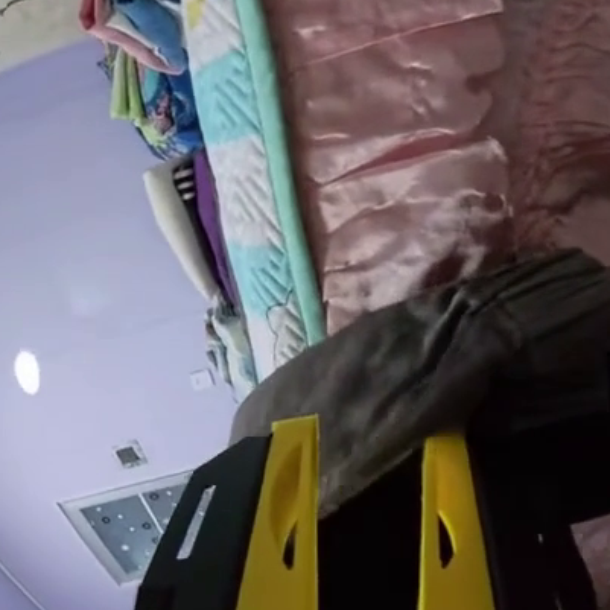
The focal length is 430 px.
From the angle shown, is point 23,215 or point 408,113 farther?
point 23,215

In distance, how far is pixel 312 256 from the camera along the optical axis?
1.101ft

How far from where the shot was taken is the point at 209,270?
1166 millimetres

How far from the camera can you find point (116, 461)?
2479 mm

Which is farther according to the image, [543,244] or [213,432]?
[213,432]

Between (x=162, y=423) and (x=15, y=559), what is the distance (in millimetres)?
1741

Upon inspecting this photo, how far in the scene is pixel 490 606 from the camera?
0.06m

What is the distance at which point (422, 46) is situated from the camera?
0.860ft

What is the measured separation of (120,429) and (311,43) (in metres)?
2.58

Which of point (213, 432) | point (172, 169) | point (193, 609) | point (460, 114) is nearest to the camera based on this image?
point (193, 609)

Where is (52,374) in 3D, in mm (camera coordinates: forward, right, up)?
(2252, -1448, -317)

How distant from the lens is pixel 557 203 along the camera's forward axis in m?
0.32

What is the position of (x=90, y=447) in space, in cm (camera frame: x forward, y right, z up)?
(241.6, -135.3, -80.3)

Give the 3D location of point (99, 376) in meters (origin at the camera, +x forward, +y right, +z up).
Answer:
(2.320, -1.176, -0.350)

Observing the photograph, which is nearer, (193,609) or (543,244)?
(193,609)

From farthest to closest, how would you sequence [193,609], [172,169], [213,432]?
[213,432] > [172,169] > [193,609]

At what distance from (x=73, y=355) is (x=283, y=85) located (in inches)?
93.53

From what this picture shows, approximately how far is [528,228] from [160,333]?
88.48 inches

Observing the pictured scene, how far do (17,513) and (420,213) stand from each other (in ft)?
10.78

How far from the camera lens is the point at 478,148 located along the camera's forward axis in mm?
282

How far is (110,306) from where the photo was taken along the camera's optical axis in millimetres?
2241

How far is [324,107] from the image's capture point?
292 mm

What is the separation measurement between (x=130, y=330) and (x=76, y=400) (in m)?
0.55
